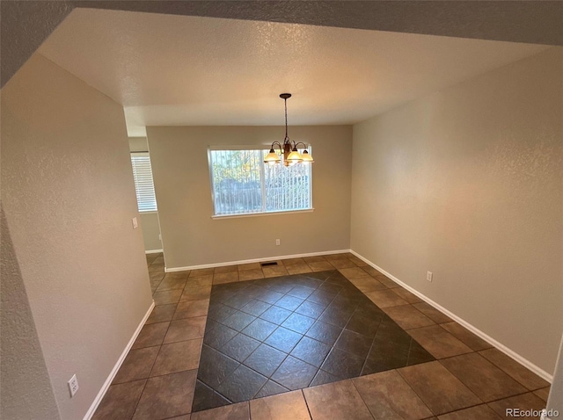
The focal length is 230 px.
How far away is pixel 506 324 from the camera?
197 centimetres

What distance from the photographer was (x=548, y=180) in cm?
163

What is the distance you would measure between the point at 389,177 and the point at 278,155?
180 cm

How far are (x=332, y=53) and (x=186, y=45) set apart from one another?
920mm

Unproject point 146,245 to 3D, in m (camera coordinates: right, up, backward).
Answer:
(-2.89, -0.76, -4.87)

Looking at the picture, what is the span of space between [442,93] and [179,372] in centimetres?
364

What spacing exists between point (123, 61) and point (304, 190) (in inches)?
126

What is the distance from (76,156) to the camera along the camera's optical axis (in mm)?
1637

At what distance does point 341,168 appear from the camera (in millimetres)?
4266

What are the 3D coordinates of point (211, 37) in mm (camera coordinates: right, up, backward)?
(-396, 979, -1287)

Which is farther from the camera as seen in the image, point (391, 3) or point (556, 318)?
point (556, 318)

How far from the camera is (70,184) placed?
1.55 metres

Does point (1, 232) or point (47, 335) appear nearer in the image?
point (1, 232)

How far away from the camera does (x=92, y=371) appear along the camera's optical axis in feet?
5.39

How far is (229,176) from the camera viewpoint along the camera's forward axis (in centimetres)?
394

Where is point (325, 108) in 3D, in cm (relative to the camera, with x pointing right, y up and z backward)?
(56, 129, -289)

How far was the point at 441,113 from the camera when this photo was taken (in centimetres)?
240

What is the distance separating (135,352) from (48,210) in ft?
5.18

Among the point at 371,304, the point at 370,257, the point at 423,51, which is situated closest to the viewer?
the point at 423,51

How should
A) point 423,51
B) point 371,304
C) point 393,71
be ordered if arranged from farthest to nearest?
point 371,304 → point 393,71 → point 423,51

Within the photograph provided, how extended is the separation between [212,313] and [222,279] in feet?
2.86

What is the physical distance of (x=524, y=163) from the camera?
1.75 m

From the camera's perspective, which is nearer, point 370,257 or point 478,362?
point 478,362
